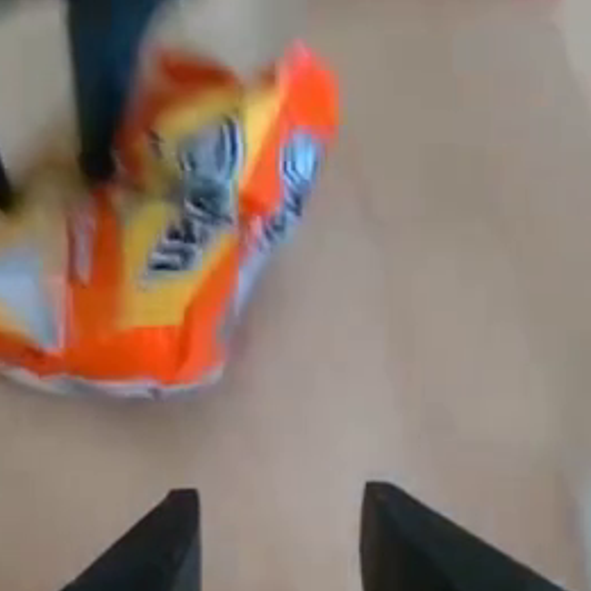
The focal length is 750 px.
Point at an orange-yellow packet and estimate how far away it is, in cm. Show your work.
Location: (94, 285)
Edge pixels: (16, 376), (331, 77)
Size in pixels = √((331 − 16)² + (376 − 77)²) = 434 px
Physical size ≈ 13.1 cm
Depth = focal length × physical size ÷ size in pixels = 750 × 13.1 ÷ 434 = 22.6 cm
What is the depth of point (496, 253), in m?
0.246
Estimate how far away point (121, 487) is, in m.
0.226
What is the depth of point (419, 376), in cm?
23.4
